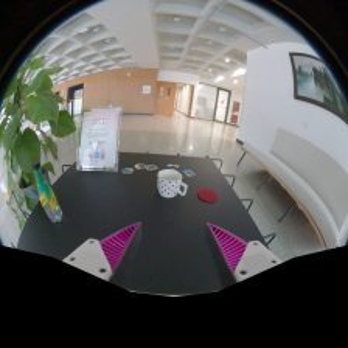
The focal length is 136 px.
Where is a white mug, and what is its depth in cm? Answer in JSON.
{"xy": [170, 185], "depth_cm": 49.0}
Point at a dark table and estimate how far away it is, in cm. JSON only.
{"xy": [156, 233], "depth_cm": 36.5}
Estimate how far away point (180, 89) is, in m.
6.702
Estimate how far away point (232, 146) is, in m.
3.105
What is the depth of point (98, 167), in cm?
62.4
